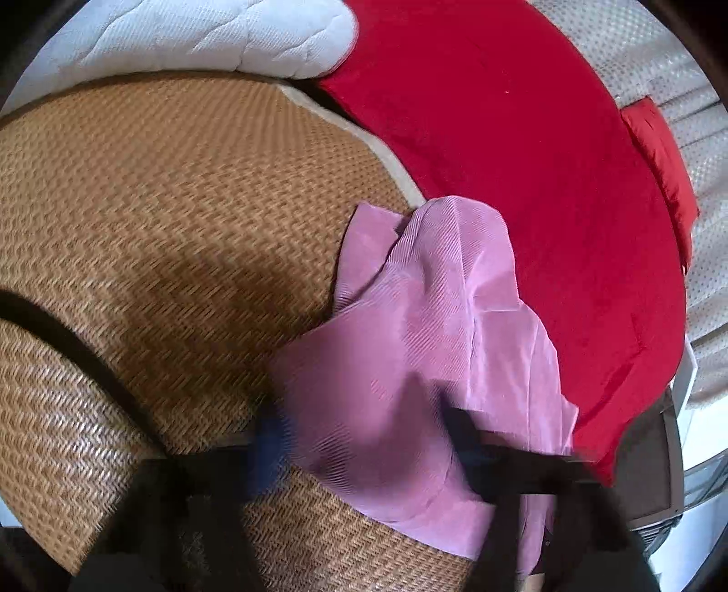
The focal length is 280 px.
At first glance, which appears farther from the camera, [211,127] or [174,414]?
[211,127]

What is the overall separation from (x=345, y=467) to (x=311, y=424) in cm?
2.2

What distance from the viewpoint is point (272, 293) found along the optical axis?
126 mm

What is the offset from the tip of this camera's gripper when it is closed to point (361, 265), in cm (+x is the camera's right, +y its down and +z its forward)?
(-0.1, -6.0, 2.5)

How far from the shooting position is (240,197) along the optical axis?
0.132 meters

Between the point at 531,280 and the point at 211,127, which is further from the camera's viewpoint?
the point at 531,280

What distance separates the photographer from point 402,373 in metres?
0.118

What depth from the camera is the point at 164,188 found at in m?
0.103

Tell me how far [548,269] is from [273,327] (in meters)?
0.407

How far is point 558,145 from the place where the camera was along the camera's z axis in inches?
11.87

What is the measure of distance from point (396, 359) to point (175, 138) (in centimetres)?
17.7

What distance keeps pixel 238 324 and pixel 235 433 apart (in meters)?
0.045

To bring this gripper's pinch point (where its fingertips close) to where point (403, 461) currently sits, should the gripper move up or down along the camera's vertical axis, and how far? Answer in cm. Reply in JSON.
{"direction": "down", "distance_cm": 2.8}

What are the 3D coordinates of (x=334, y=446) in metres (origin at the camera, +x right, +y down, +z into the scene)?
(-0.011, 0.051, 0.096)

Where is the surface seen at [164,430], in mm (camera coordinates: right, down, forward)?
(-71, 43, 74)

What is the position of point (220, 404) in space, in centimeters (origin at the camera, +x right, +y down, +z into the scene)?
(-5.4, 3.6, 9.3)

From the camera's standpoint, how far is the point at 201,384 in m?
0.091

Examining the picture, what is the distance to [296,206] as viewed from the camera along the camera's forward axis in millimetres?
157

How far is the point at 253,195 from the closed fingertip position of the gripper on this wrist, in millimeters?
117

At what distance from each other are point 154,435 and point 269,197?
13.4 cm

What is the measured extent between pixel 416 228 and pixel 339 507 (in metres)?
0.161

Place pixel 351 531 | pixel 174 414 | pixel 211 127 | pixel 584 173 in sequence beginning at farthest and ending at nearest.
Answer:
1. pixel 584 173
2. pixel 211 127
3. pixel 351 531
4. pixel 174 414

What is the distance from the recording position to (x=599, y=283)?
1.160 ft

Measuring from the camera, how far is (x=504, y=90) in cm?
28.1

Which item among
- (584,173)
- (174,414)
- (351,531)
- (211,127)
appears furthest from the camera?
(584,173)

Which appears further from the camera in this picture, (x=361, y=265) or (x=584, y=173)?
(x=584, y=173)

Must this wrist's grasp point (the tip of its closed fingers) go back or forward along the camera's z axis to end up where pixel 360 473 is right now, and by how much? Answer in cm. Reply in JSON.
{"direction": "back", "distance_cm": 3.5}
